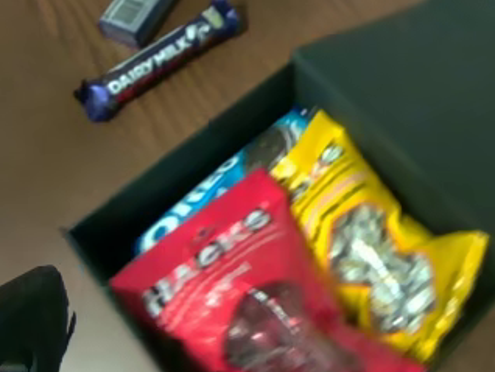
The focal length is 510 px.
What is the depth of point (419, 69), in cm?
38.2
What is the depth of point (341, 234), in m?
0.313
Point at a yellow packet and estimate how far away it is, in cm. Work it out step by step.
Position in the image: (403, 271)
Endpoints: (274, 168), (459, 308)
Apparent size = sqrt((459 - 274)**2 + (308 - 168)**2) = 232 px
True size ~ 14.1 cm
Distance = focal length * true size / apparent size = 510 * 14.1 / 232 = 31.0 cm
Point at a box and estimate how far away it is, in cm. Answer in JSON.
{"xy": [486, 108], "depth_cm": 37.8}
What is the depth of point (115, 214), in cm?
31.9
